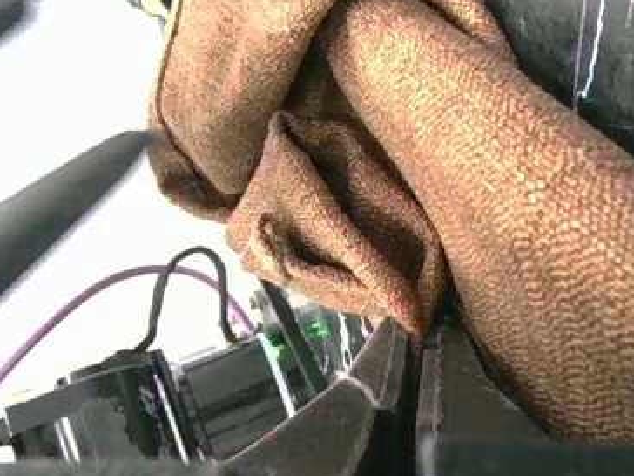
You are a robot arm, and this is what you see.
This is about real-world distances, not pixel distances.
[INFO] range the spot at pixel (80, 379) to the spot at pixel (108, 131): 28 centimetres
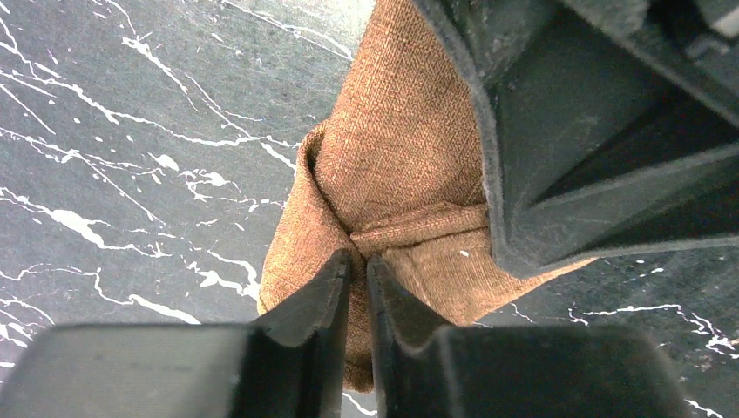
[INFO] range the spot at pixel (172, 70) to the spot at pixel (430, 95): 10 centimetres
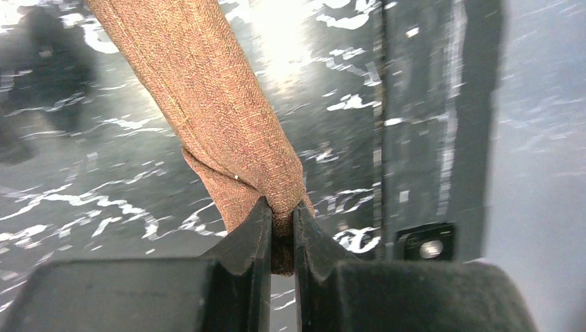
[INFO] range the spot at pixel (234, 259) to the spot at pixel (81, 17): 21 centimetres
